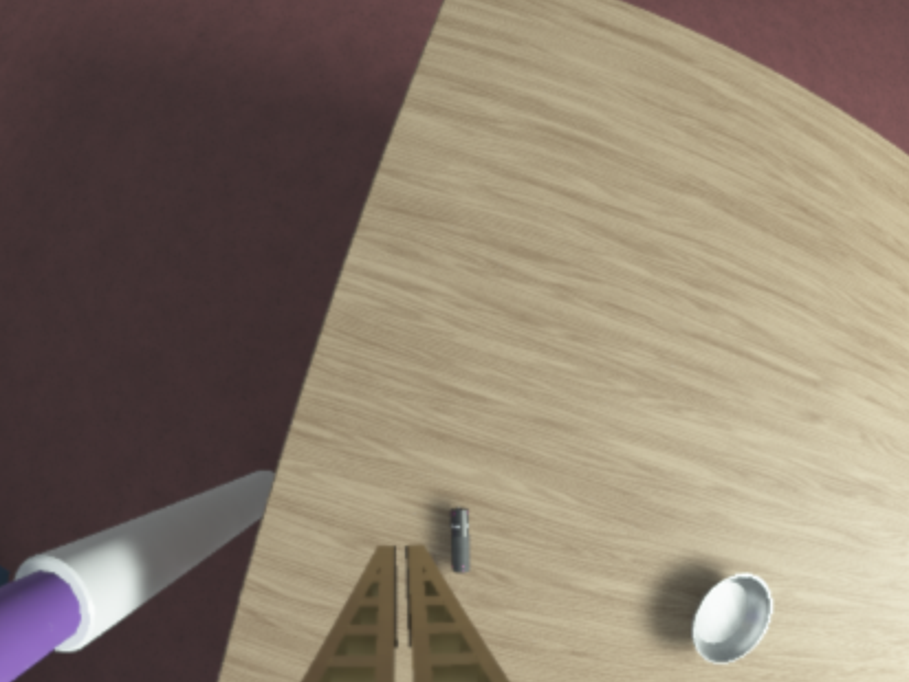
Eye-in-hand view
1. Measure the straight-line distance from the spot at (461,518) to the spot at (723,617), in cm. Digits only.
26.6
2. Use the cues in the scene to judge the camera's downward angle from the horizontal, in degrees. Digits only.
81
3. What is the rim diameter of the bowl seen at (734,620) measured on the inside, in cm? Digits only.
8.1
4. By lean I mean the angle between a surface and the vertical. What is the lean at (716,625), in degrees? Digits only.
90
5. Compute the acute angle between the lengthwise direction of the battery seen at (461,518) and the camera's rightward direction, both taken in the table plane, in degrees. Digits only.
88
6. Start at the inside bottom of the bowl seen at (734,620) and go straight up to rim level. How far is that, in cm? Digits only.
2.1
